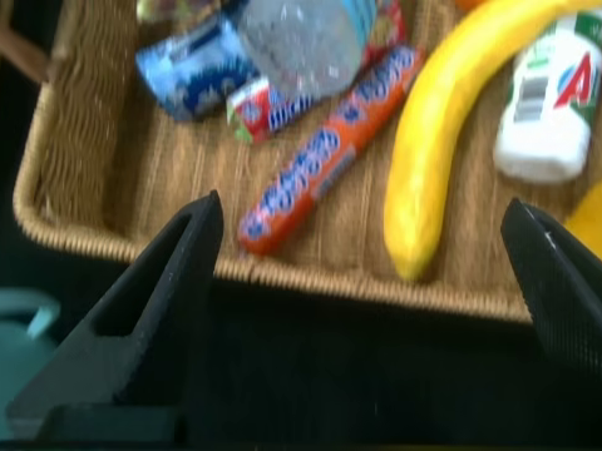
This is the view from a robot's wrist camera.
Quick one: the spot at column 205, row 174 or the spot at column 55, row 169, which is farther out from the camera?
A: the spot at column 205, row 174
B: the spot at column 55, row 169
=> A: the spot at column 205, row 174
Give me the depth of the spot at column 336, row 97.
A: 22 inches
B: 5 inches
C: 3 inches
D: 11 inches
=> D: 11 inches
How far is the spot at column 487, row 87 from where the picture was taken?
A: 2 inches
B: 6 inches
C: 3 inches
D: 11 inches
=> D: 11 inches
I want to know how far the spot at column 484, row 54 is from the spot at column 29, row 362.
A: 4 inches
B: 7 inches
C: 2 inches
D: 13 inches
=> D: 13 inches
